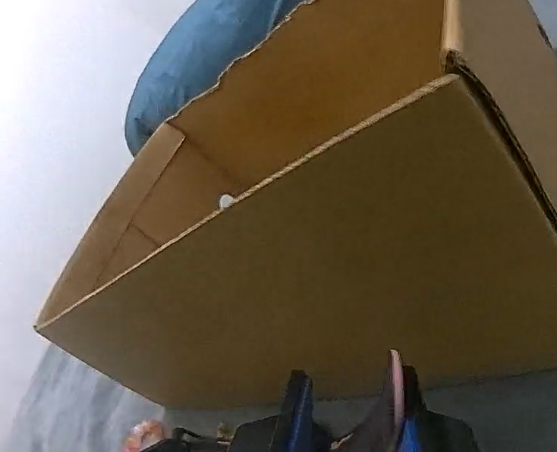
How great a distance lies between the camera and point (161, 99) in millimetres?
958

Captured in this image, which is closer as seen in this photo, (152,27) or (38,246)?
(38,246)

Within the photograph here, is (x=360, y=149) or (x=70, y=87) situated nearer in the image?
(x=360, y=149)

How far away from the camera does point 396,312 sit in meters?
0.14

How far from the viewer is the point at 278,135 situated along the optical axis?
37.7 centimetres

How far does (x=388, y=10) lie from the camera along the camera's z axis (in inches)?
10.65

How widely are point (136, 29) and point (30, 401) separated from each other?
2.03 m

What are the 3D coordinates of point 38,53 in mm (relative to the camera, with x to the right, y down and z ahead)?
(-1067, -762, 1752)

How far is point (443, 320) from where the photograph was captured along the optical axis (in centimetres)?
12.9

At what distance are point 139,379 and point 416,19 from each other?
27.8 cm

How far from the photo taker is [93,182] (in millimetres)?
1769

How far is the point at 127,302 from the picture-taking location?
18.4 centimetres

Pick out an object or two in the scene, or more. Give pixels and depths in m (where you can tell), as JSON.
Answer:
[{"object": "box", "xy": [376, 243], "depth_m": 0.116}, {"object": "strap", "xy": [376, 431]}]

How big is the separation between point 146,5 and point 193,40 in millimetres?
1648

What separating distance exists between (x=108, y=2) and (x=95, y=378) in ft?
7.23

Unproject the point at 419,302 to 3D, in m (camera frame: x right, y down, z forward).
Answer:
(0.040, 0.022, 0.128)

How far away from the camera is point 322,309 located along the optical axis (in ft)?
0.48

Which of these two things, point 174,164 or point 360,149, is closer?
point 360,149
